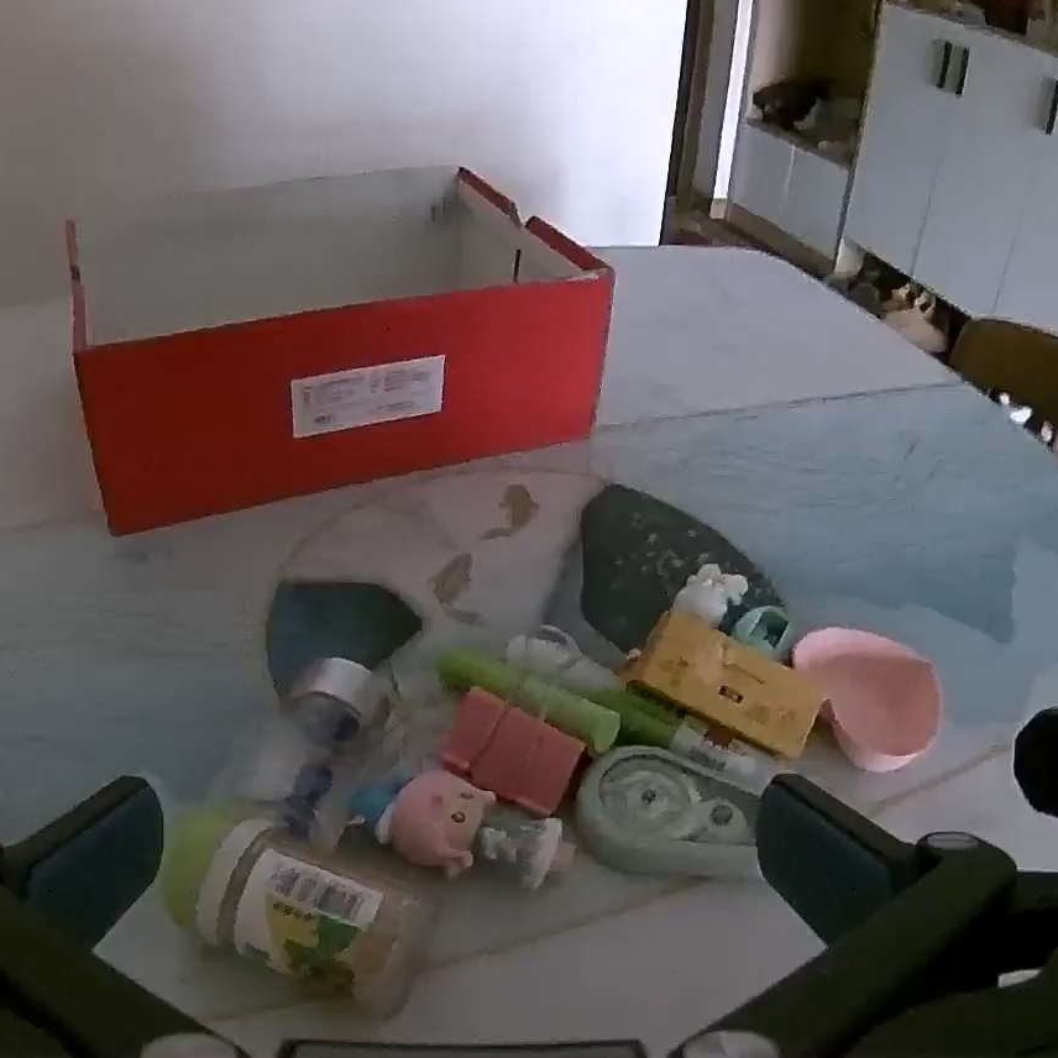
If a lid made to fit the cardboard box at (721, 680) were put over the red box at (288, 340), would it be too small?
yes
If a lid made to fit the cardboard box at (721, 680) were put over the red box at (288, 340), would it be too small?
yes
